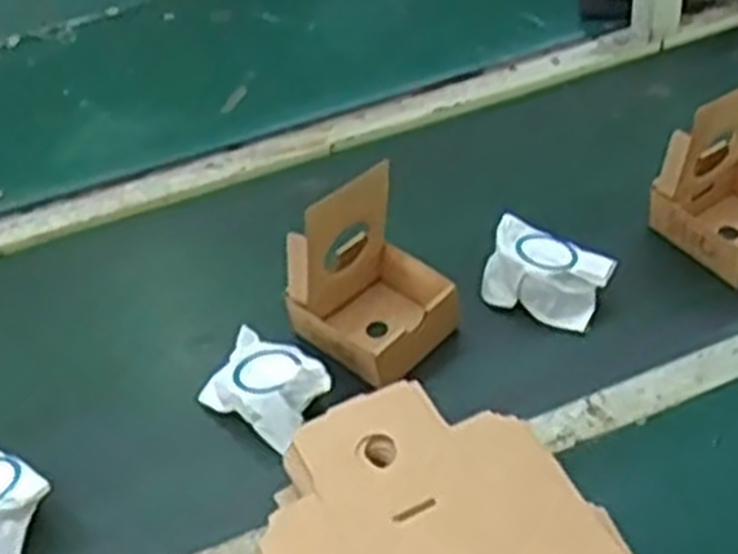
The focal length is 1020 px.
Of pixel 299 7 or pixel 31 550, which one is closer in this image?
pixel 31 550

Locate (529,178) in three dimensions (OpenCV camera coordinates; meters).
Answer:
(0.169, -0.103, 1.066)

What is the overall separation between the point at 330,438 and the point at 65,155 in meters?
0.585

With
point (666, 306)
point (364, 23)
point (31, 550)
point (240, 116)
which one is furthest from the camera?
point (364, 23)

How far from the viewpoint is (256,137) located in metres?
1.125

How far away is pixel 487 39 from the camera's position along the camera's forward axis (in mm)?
1214

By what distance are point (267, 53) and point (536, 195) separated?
1.323 feet

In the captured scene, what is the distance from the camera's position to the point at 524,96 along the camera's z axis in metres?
1.163

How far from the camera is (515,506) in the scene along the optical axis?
2.046ft

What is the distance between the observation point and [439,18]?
1257 mm

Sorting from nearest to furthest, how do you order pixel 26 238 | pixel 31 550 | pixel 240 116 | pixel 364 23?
pixel 31 550
pixel 26 238
pixel 240 116
pixel 364 23

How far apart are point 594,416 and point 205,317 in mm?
451

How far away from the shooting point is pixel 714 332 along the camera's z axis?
84.4 cm

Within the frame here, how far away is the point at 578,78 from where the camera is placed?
3.805 feet

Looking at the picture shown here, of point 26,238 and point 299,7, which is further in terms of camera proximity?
point 299,7

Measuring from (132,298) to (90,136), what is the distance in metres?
0.218

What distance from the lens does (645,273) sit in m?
0.899

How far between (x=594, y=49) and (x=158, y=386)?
62.0 centimetres

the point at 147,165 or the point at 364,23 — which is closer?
the point at 147,165

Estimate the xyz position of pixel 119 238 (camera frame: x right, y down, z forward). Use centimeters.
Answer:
(-25.4, -4.0, 105.4)

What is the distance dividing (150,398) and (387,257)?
1.042 ft

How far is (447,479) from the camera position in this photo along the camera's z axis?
658 mm

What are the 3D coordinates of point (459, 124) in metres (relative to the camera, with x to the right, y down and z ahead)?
(0.101, -0.169, 1.128)
